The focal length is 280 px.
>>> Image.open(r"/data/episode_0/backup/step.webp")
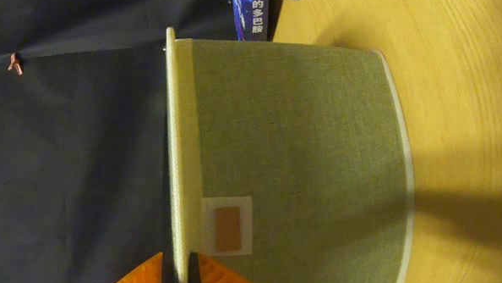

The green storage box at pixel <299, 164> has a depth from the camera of eighteen centimetres.
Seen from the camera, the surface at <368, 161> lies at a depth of nineteen centimetres.
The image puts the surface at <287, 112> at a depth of eighteen centimetres.
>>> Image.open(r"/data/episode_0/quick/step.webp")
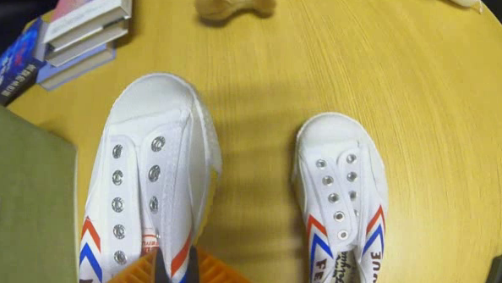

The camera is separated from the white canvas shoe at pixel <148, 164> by fourteen centimetres.
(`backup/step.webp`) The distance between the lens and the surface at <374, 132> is twenty centimetres.
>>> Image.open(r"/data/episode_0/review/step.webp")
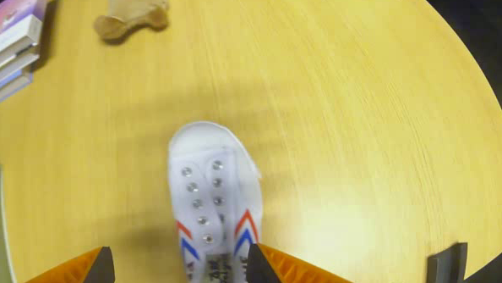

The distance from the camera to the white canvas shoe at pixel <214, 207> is twenty-two centimetres.
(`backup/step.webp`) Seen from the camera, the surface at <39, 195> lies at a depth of eighty-four centimetres.
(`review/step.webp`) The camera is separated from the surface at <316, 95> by thirty-one centimetres.
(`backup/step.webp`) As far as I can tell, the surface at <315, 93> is nineteen centimetres from the camera.
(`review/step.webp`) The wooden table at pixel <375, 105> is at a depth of thirty centimetres.
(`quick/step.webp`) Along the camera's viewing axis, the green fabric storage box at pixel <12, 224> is twenty centimetres out.
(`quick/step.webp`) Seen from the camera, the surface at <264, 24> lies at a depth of thirty-eight centimetres.
